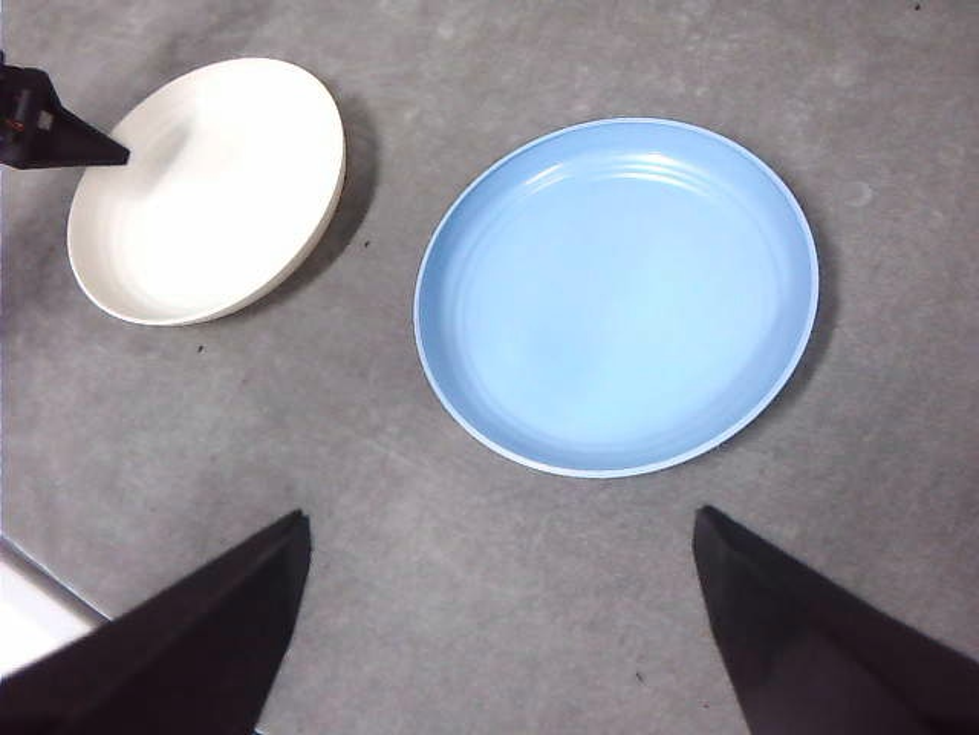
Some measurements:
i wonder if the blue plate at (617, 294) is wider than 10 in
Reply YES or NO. NO
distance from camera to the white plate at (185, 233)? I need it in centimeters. 45.5 cm
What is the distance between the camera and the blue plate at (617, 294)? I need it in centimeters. 36.3 cm
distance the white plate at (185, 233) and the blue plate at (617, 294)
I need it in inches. 11.3 in
